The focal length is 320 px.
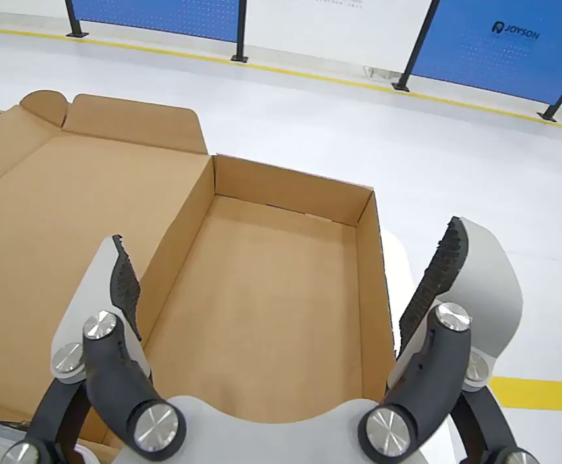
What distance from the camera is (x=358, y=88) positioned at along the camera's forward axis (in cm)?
245.6

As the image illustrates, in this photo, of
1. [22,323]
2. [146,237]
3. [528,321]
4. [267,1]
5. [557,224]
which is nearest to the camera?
[22,323]

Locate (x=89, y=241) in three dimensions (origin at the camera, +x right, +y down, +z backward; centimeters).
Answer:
(-17.4, 1.1, -28.6)

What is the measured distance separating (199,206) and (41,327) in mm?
189

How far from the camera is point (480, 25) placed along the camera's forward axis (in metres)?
2.29

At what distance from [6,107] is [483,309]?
7.589 feet

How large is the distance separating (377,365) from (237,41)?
2780mm

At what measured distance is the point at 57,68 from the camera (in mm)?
2021

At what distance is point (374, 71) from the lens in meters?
2.69

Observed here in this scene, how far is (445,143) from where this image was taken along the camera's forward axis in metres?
2.05

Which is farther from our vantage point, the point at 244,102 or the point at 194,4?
the point at 194,4

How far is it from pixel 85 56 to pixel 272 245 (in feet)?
8.55

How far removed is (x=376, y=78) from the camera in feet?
8.76

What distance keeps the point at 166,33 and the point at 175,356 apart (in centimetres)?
294.9

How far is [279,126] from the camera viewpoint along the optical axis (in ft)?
6.16

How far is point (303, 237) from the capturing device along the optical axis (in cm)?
40.9

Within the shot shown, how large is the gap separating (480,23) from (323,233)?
2.86 meters

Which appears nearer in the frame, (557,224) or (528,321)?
(528,321)

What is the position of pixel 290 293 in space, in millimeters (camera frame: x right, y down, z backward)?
(5, 70, -350)

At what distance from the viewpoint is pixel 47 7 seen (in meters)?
2.37

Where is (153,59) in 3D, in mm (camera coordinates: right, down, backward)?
(-962, -1253, -2285)

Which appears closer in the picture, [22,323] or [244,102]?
[22,323]

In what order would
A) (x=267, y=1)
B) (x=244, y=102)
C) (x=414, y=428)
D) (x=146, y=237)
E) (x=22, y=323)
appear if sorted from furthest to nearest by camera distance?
(x=267, y=1)
(x=244, y=102)
(x=146, y=237)
(x=22, y=323)
(x=414, y=428)
